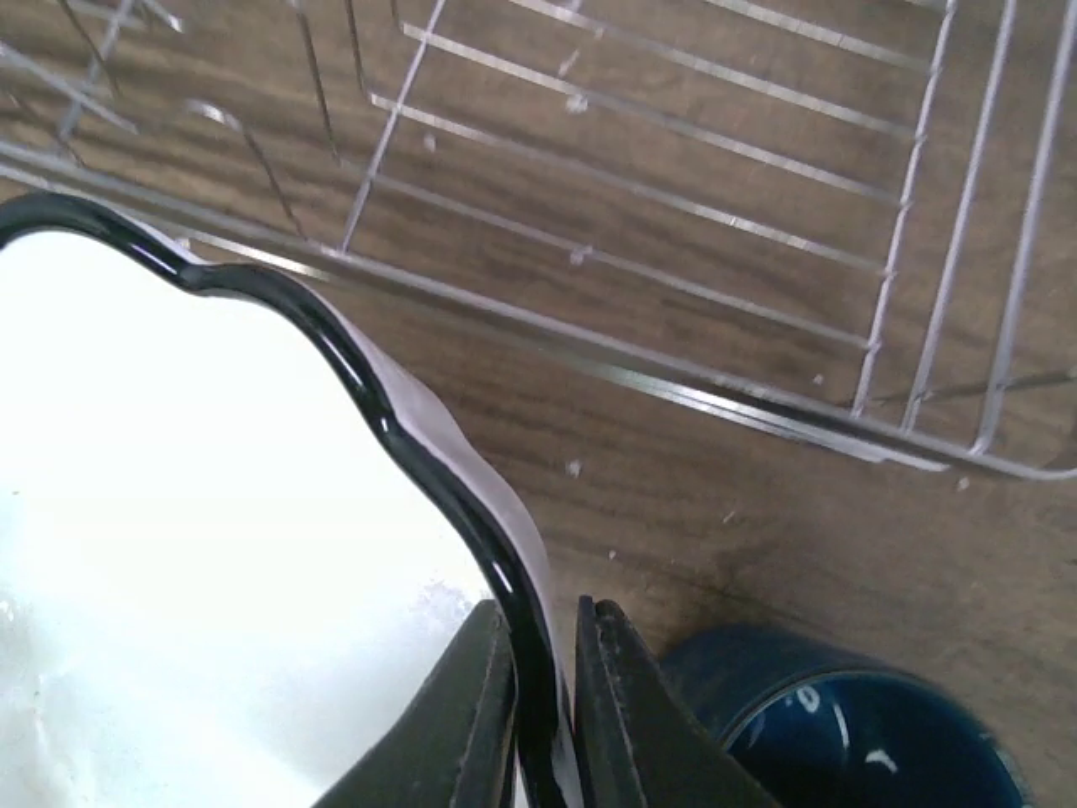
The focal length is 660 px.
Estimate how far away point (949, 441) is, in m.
0.261
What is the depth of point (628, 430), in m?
0.254
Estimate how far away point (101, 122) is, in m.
0.260
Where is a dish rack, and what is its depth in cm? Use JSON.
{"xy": [768, 217], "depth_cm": 27.1}
